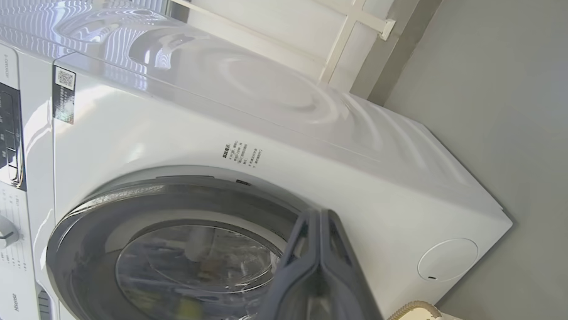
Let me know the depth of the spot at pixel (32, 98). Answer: 346mm
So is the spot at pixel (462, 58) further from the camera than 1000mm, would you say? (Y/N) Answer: N
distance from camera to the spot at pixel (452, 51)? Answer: 799mm
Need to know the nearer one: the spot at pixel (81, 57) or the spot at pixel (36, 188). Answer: the spot at pixel (81, 57)
